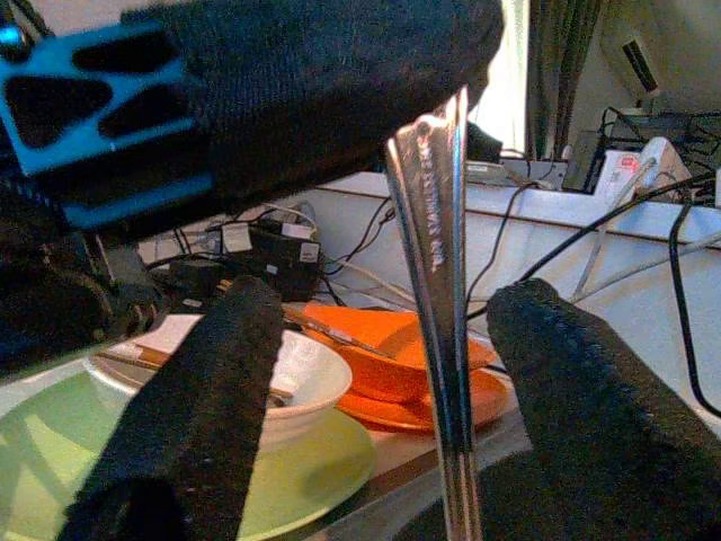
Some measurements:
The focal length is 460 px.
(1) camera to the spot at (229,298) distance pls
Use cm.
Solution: 9.4
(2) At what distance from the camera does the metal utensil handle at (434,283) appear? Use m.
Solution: 0.086
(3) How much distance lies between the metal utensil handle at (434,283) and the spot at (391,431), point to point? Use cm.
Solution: 31.1
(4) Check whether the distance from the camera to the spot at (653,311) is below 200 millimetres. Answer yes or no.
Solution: no
